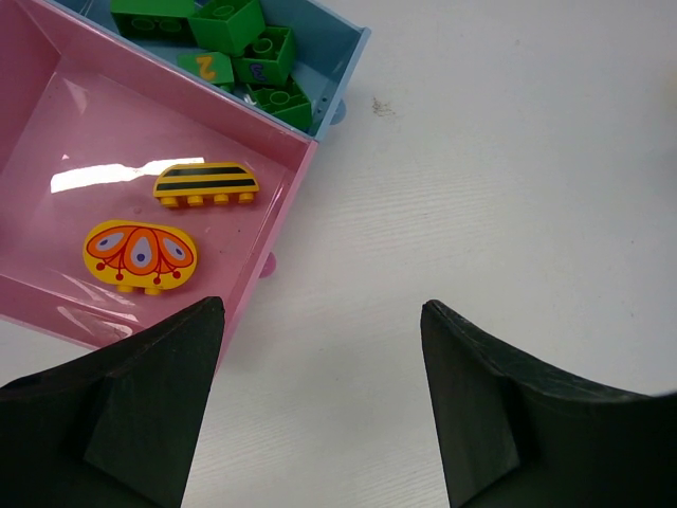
Suppose someone pokes the green lego @ (140, 18) so it slides right in the picture; does it go away from the centre or toward the centre of the frame?
Answer:
Toward the centre.
If a wipe transition reveals the image starting from the right edge, is the gripper revealed before or after the green studded plastic brick @ (226, 25)?
Answer:
Before.
